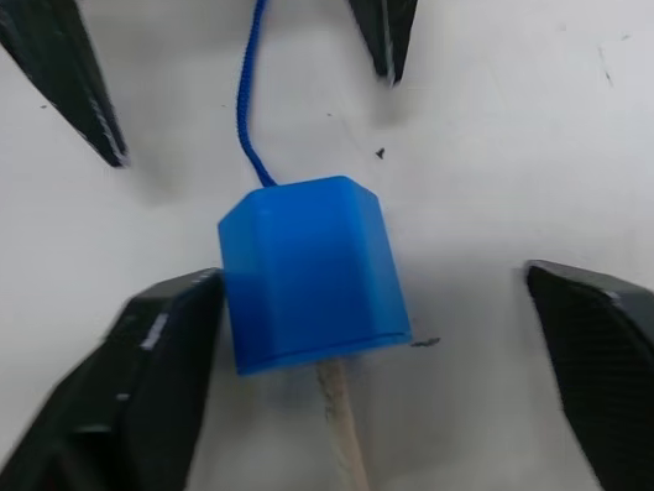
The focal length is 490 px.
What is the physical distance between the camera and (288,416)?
94mm

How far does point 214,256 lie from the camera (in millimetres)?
104

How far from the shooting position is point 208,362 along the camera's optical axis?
0.288ft

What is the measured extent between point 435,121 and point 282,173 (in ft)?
0.128

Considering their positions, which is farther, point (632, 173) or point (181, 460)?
point (632, 173)

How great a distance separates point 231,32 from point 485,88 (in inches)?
2.51

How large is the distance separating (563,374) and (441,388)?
0.076 feet

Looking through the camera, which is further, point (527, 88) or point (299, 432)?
point (527, 88)

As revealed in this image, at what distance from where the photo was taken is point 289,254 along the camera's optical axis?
82 mm

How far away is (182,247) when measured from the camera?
104 mm

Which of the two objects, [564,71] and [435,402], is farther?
[564,71]

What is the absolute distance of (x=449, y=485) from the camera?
94mm

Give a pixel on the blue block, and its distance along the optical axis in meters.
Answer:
(310, 268), 0.083 meters

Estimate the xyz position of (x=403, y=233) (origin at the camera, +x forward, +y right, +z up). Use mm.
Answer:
(107, 17, 3)

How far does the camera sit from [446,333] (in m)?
0.101

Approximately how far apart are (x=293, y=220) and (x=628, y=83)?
0.097 metres

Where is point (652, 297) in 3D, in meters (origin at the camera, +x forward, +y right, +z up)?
(0.071, 0.049, -0.008)

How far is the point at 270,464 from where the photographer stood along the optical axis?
92 millimetres
